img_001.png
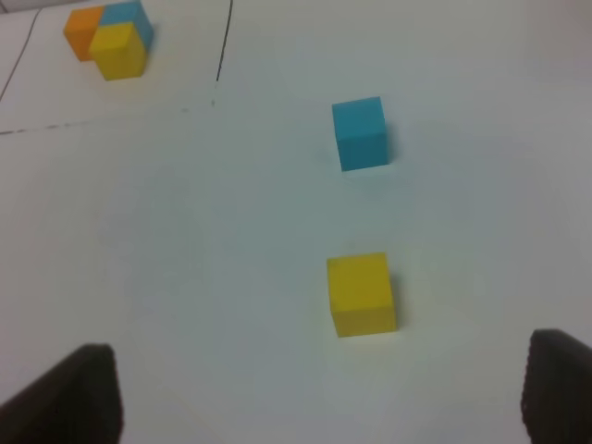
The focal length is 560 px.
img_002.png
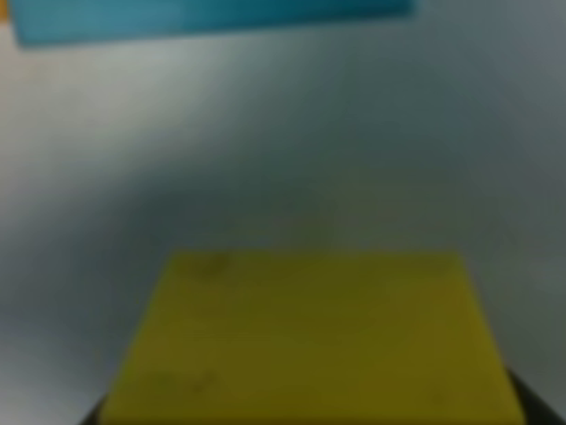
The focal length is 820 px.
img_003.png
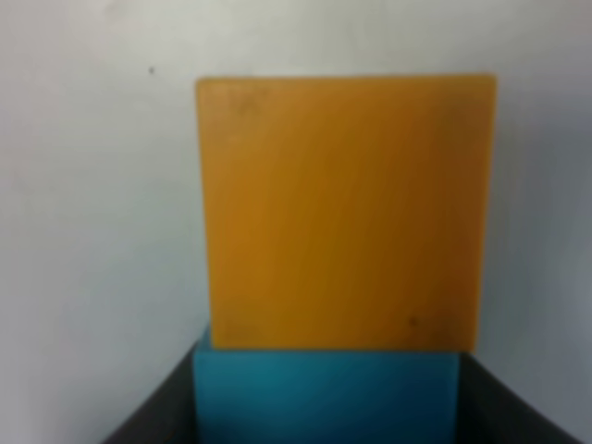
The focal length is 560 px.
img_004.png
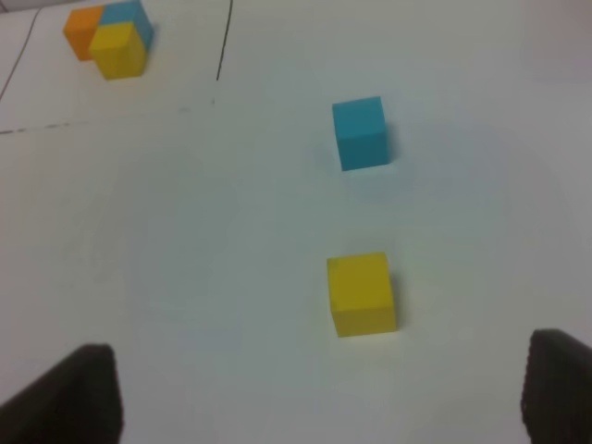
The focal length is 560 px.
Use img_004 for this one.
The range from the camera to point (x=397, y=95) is four hundred ninety-six millimetres.
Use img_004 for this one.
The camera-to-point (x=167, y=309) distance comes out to three hundred ninety-nine millimetres.
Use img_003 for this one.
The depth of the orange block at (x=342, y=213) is eighty-two millimetres.
